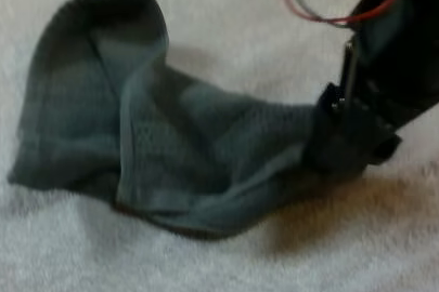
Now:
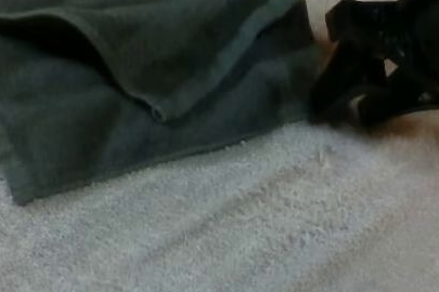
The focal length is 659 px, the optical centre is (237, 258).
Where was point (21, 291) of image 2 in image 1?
[153, 277]
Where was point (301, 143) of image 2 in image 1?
[406, 159]
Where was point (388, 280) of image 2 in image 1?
out of view
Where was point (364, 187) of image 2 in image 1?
out of view
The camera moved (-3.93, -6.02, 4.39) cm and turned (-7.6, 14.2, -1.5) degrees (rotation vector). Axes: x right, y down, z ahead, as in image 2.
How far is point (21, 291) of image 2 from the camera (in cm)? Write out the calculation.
Match in image 1: (153, 277)
Lens distortion: small
Without the rotation = (153, 277) rotated by (7.6, -14.2, 1.5) degrees = (-23, 183)
Shift in y = 183 - 291 = -108 px
Pixels from centre = 183 - 258 = -75 px
Depth = (focal length · move down - pixels from centre · move ahead) / shift = (659 · (-6.02) - (-75) · 4.39) / (-108) = (-3967.18 - (-329.25)) / (-108) = -3637.93 / (-108) = 33.7 cm
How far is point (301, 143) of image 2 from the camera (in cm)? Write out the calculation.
Match in image 1: (406, 159)
Lens distortion: small
Without the rotation = (406, 159) rotated by (7.6, -14.2, 1.5) degrees = (245, 74)
Shift in y = 74 - 143 = -69 px
Pixels from centre = 74 - 258 = -184 px
Depth = (focal length · move down - pixels from centre · move ahead) / shift = (659 · (-6.02) - (-184) · 4.39) / (-69) = (-3967.18 - (-807.76)) / (-69) = -3159.42 / (-69) = 45.8 cm
